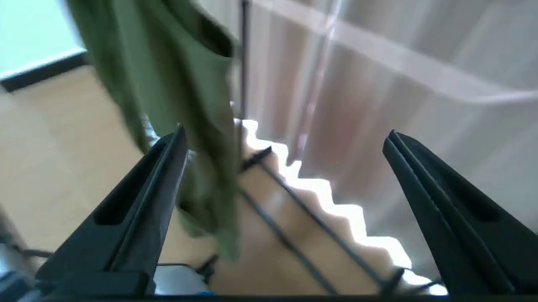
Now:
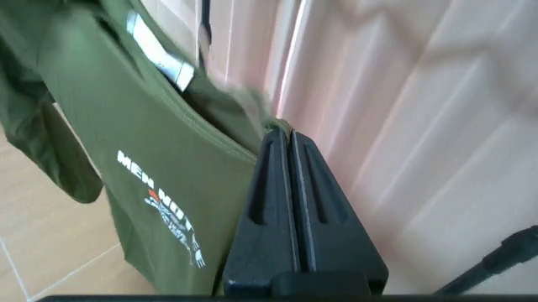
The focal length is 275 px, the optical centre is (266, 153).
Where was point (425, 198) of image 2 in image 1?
[483, 151]
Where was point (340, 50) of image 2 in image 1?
out of view
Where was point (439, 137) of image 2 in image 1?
[510, 81]
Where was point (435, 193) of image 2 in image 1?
[496, 145]
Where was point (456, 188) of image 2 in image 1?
[523, 140]
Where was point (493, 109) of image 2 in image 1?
out of view
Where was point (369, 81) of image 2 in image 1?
[429, 18]
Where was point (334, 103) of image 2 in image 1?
[384, 46]
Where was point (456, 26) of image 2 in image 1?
out of view
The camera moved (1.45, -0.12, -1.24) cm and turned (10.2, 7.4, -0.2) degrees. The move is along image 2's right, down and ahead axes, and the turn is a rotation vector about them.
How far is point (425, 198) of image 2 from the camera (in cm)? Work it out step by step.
Same point in image 1: (483, 151)
Lens distortion: small
Without the rotation = (483, 151) rotated by (-10.2, -7.4, 0.2) degrees = (433, 199)
Disparity in x = 433 − 425 = 8 px, too small to triangulate
Estimated depth ≈ 68.6 cm
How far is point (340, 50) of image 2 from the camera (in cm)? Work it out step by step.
Same point in image 1: out of view, so can't triangulate
Estimated depth ≈ 62.9 cm
